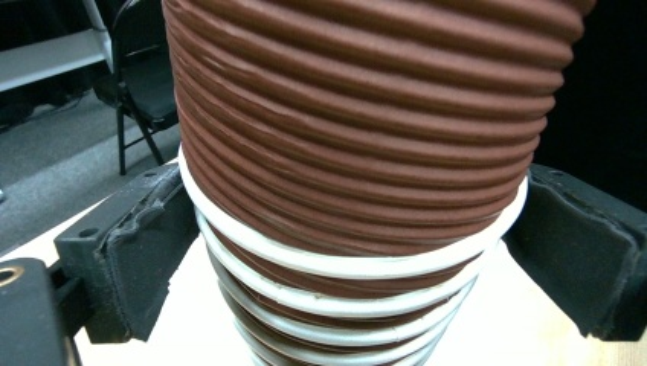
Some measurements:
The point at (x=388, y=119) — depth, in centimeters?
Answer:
Approx. 4 centimeters.
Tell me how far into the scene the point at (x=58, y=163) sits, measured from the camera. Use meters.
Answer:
Approx. 1.44 meters.
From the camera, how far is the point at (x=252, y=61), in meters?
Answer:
Approx. 0.04 meters.
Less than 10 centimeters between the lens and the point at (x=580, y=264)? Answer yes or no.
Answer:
Yes.
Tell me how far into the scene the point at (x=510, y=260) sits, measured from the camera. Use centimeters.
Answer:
Approx. 38 centimeters.
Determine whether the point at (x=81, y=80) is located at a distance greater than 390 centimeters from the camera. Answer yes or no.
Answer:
No.
